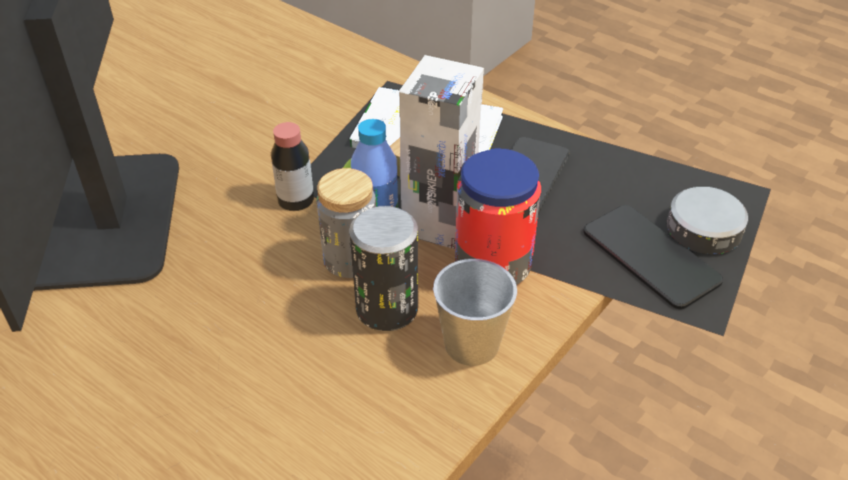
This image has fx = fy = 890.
### Estimate the distance from the camera to the jar near (338, 214). (Unit: millimetres)
909

### Camera-to-spot at pixel (1, 95) range in millimetres?
769

### Please report the distance between the lens and the cup near (474, 299). (Unit: millimetres)
907

### Please tell me the depth of the phone near (653, 256) as seen from the camera. (Unit: millimetres)
989

### Camera-to-spot at pixel (736, 415) range in millimetres?
1709

